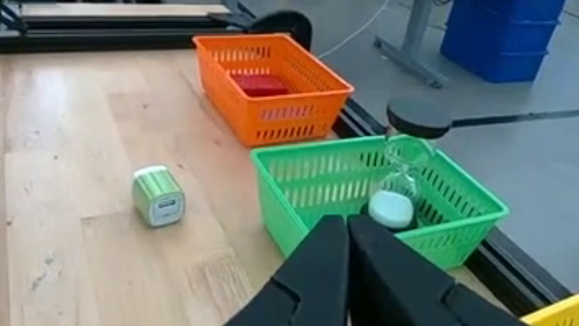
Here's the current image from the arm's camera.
Work out how far pixel (x=481, y=120) is from pixel (x=484, y=192). In meters, please. Roughly is fine. Tell me briefly.
About 2.3 metres apart.
Any idea how far pixel (x=370, y=48) is from pixel (x=359, y=17) in meters? Roughly is fine. Tell me briefly.
About 0.6 metres apart.
Checking: how far is pixel (x=277, y=141) from pixel (x=393, y=271) in meters? Roughly is fine. Tell me briefly.
Close to 0.4 metres.
Is pixel (x=370, y=48) more in the foreground than pixel (x=393, y=271)? (Y/N)
N
